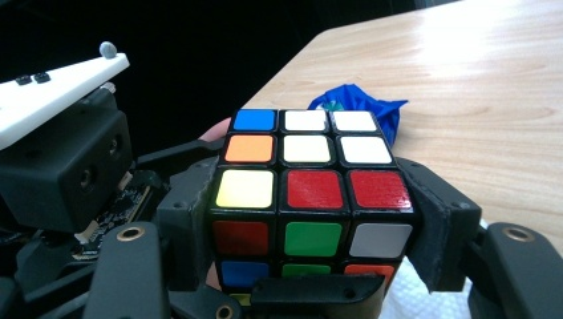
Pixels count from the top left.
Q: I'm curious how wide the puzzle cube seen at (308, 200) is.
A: around 50 millimetres
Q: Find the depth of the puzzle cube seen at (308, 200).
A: around 68 millimetres
